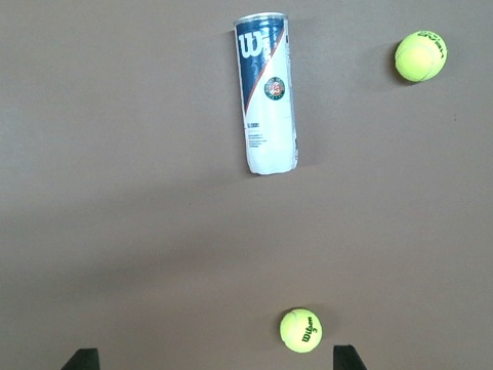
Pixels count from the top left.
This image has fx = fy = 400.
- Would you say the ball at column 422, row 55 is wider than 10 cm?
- no
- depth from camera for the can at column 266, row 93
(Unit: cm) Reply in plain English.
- The can at column 266, row 93 is at a depth of 52.9 cm.
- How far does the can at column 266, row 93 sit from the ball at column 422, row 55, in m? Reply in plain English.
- distance from the ball at column 422, row 55 to the can at column 266, row 93 is roughly 0.218 m
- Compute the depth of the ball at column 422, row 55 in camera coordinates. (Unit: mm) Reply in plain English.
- The ball at column 422, row 55 has a depth from the camera of 533 mm.
